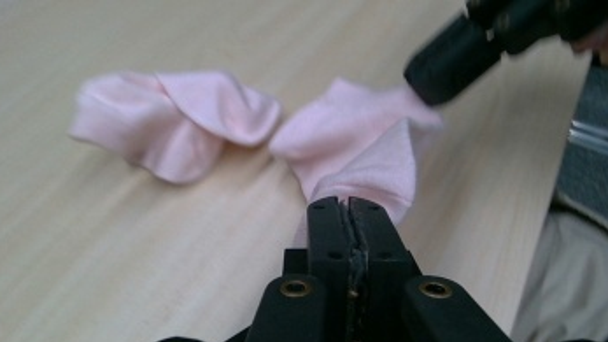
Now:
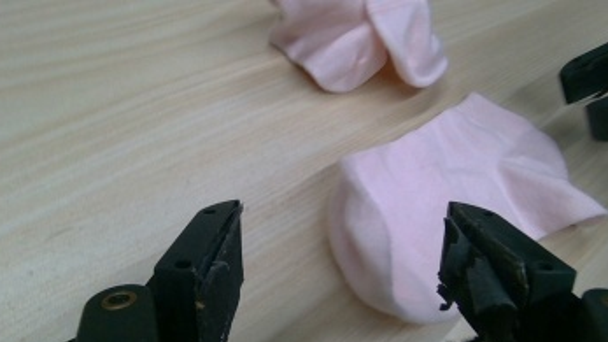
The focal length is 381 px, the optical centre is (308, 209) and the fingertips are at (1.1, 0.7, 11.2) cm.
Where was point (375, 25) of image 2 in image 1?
[191, 118]
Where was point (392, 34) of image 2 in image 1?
[207, 119]
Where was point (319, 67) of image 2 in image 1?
[167, 170]
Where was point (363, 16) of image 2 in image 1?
[180, 114]
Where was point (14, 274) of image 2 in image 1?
out of view
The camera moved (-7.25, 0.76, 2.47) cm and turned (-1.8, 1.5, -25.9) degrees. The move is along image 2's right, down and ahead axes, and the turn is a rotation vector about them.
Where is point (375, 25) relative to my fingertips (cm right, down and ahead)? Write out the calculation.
Match in image 1: (191, 118)
Lens distortion: small
Corrected for the turn = (191, 118) rotated by (1.8, -1.5, 25.9) degrees = (234, 60)
Disparity in x = 234 − 375 = -141 px
Pixels from centre = 234 − 308 = -74 px
Depth = (focal length × move right − pixels from centre × move ahead) / disparity = (381 × (-7.25) − (-74) × 2.47) / (-141) = (-2762.25 − (-182.78)) / (-141) = -2579.47 / (-141) = 18.3 cm
Right of the camera = (x − centre x) × depth / focal length = (375 − 308) × 18.3 / 381 = 3.2 cm
Down from the camera = (y − centre y) × depth / focal length = (25 − 209) × 18.3 / 381 = -8.8 cm
From the fingertips = (right, down, depth) − fingertips = (3.2, -8.8, 18.3) − (1.1, 0.7, 11.2) = (2.1, -9.5, 7.1) cm
If I closed now, would that point be between the fingertips? no
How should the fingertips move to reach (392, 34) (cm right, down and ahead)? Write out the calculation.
Match in image 1: (207, 119)
Lens distortion: small
Corrected for the turn = (207, 119) rotated by (1.8, -1.5, 25.9) degrees = (249, 68)
Disparity in x = 249 − 392 = -143 px
Pixels from centre = 249 − 308 = -59 px
Depth = (focal length × move right − pixels from centre × move ahead) / disparity = (381 × (-7.25) − (-59) × 2.47) / (-143) = (-2762.25 − (-145.73)) / (-143) = -2616.52 / (-143) = 18.3 cm
Right of the camera = (x − centre x) × depth / focal length = (392 − 308) × 18.3 / 381 = 4.0 cm
Down from the camera = (y − centre y) × depth / focal length = (34 − 209) × 18.3 / 381 = -8.4 cm
From the fingertips = (right, down, depth) − fingertips = (4.0, -8.4, 18.3) − (1.1, 0.7, 11.2) = (2.9, -9.1, 7.1) cm
If I closed now, would that point be between the fingertips? no
